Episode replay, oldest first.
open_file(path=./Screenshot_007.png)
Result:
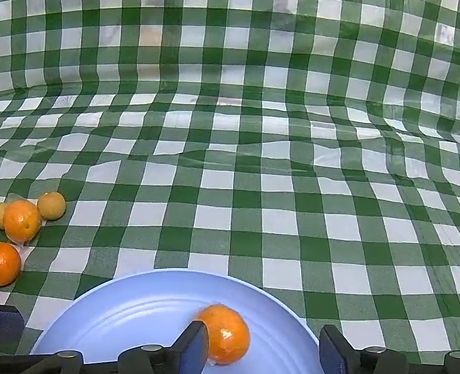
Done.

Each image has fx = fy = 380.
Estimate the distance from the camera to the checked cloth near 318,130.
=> 48 centimeters
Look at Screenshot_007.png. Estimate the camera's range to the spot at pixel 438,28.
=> 48 centimeters
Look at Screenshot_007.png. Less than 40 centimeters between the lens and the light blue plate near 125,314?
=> yes
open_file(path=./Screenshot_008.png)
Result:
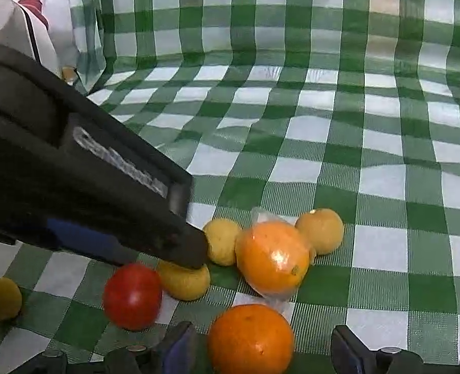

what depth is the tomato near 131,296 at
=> 18 centimeters
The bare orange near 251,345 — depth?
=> 15 centimeters
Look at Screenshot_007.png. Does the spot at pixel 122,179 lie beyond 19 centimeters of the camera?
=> yes
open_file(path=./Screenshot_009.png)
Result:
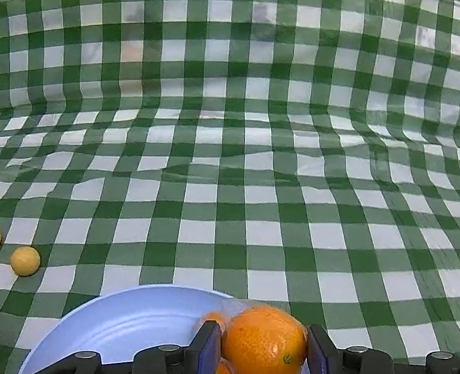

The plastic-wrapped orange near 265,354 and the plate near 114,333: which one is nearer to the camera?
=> the plastic-wrapped orange
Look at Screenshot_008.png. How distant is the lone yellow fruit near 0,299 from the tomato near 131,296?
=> 9 centimeters
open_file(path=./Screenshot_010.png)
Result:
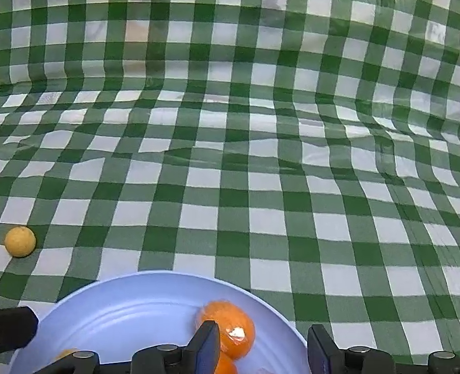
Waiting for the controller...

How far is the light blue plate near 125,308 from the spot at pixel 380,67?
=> 47 centimeters
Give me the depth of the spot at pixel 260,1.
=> 48 centimeters
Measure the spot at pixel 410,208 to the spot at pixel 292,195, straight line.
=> 13 centimeters
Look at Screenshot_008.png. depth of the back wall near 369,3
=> 36 centimeters
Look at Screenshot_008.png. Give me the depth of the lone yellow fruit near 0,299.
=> 18 centimeters
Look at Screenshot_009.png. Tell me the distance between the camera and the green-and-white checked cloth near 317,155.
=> 46 centimeters
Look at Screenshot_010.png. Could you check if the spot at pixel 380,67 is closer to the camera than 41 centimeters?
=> no
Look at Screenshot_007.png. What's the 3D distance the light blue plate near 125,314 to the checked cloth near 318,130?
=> 33 centimeters
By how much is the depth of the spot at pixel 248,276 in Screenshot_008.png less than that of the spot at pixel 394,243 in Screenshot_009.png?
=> 16 centimeters
